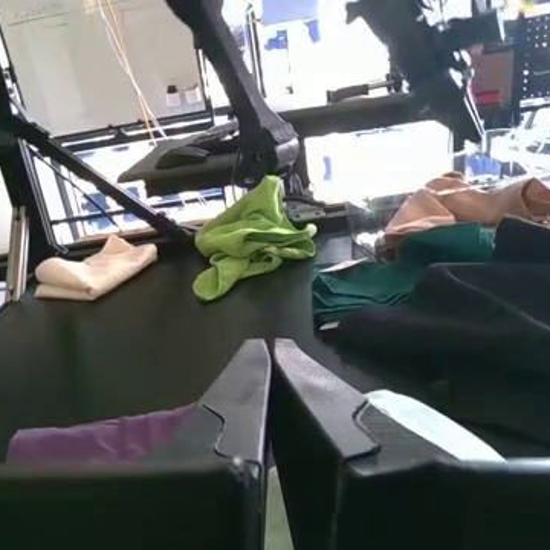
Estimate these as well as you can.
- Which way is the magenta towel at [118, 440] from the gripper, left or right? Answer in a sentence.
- In this image, the magenta towel at [118, 440] sits on the gripper's left.
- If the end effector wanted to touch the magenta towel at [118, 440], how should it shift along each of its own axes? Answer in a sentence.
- Measured from the fingertips in the gripper frame, the magenta towel at [118, 440] lies 9.0 centimetres left, 18.2 centimetres down and 20.2 centimetres forward.
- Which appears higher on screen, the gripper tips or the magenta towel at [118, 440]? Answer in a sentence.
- In the image, the gripper tips appear higher than the magenta towel at [118, 440].
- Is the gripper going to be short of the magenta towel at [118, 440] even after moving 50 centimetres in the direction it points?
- no
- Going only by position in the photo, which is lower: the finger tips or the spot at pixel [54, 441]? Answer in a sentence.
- In the photo, the spot at pixel [54, 441] appears lower than the finger tips.
